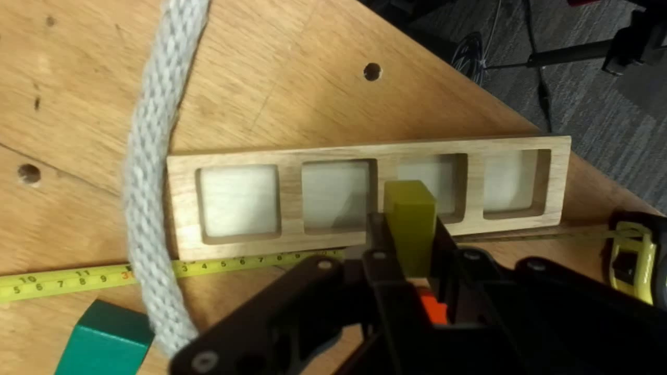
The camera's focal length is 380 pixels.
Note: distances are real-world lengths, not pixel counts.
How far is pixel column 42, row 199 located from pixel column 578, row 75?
About 134.2cm apart.

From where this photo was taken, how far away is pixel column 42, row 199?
It's about 17.9cm away.

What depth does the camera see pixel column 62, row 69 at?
Around 16.8cm.

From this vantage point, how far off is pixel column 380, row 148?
Close to 19.3cm.

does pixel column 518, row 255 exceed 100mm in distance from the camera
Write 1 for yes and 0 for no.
1

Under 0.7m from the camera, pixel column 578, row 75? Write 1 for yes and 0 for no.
0

